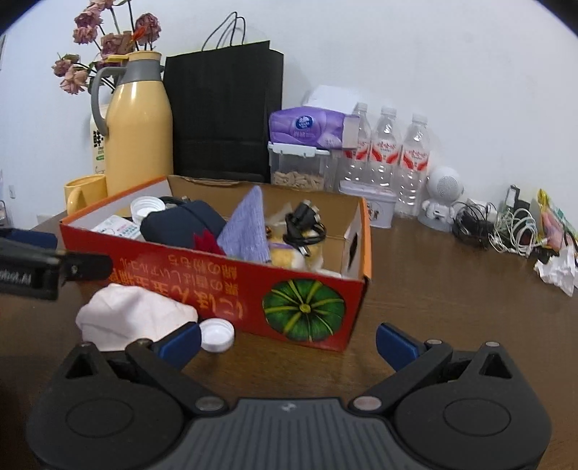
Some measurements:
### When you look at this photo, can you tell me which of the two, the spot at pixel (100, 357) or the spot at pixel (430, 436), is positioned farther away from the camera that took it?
The spot at pixel (100, 357).

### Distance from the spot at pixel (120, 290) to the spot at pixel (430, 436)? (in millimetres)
242 millimetres.

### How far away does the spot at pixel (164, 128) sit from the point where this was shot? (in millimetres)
397 millimetres.

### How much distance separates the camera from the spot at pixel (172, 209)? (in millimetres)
263 millimetres.

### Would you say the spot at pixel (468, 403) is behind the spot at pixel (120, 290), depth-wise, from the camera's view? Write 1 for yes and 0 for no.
0

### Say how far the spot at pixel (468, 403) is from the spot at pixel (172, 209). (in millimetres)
287 millimetres.

